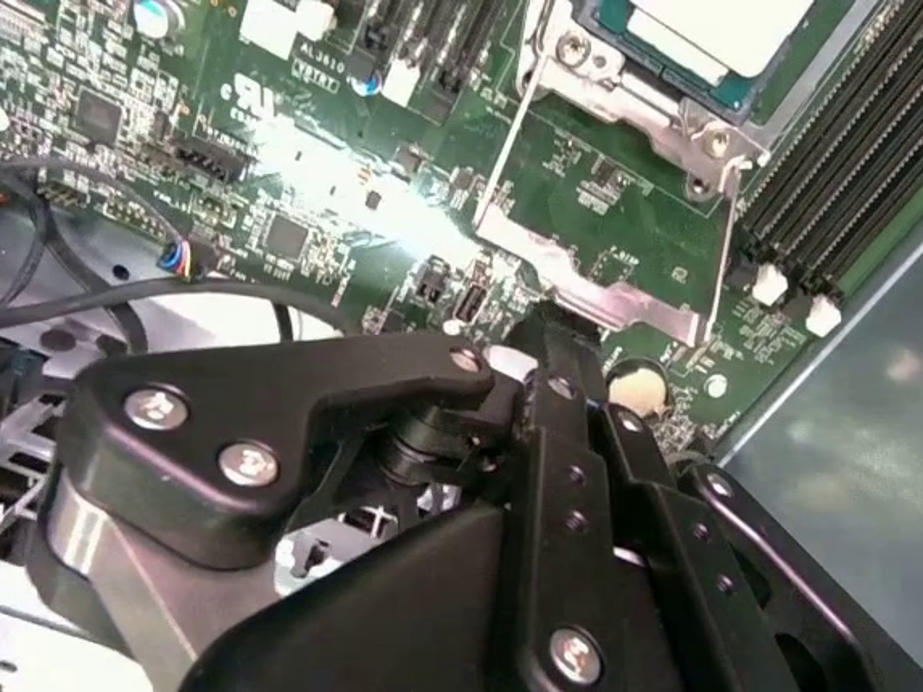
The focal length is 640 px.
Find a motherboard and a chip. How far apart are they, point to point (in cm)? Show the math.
Motherboard: pixel (695, 173), depth ≈ 17.9 cm
Chip: pixel (97, 119), depth ≈ 17.7 cm
Gap in the image plane ≈ 16.9 cm
Depth gap = 17.9 − 17.7 = 0.2 cm
Straight-line distance = √(gap in the image plane² + depth gap²) = √(16.9² + 0.2²) = 16.9 cm
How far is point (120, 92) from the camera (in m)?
0.17
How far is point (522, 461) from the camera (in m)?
0.10
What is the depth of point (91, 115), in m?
0.18
